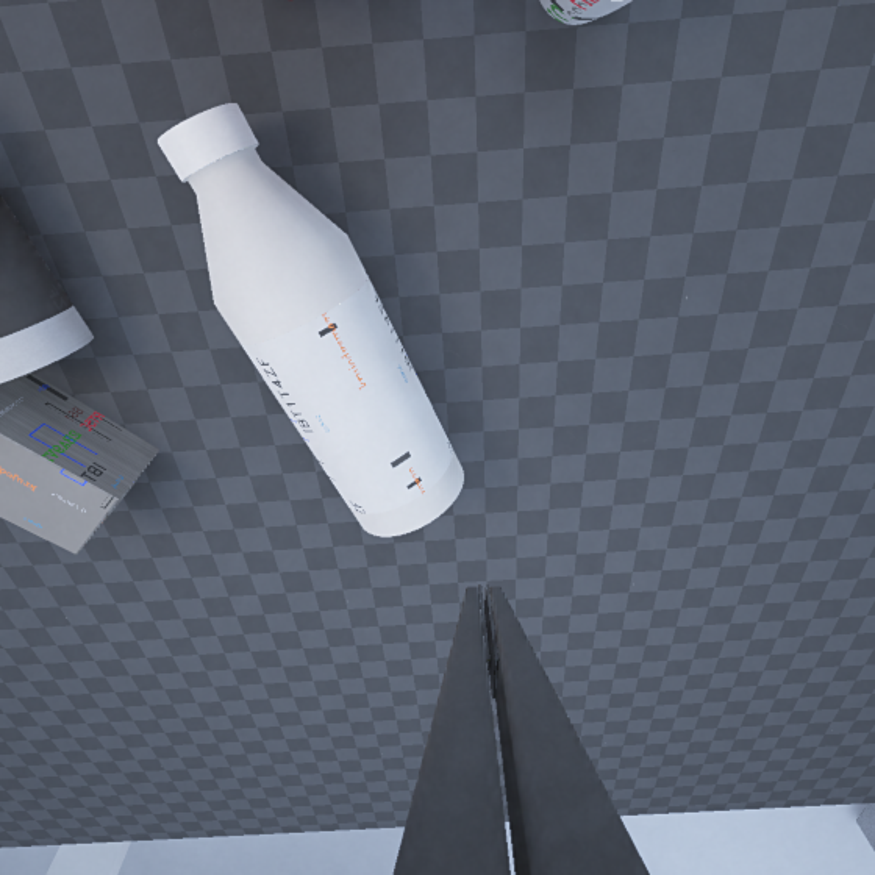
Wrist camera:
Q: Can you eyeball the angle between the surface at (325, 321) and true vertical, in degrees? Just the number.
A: 62
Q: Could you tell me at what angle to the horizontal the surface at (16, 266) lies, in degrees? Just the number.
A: 77
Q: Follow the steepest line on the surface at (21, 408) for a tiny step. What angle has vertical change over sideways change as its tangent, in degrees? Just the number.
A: 90
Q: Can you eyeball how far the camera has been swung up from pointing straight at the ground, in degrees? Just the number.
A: 31
